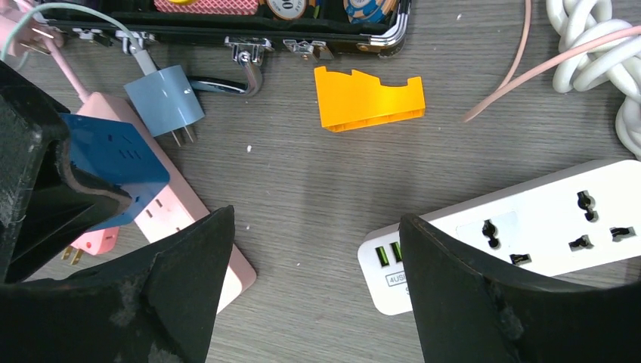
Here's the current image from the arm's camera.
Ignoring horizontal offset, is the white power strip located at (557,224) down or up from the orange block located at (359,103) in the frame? down
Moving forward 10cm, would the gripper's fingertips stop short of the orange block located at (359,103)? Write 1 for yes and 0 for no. 0
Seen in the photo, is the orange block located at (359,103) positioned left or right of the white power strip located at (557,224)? left
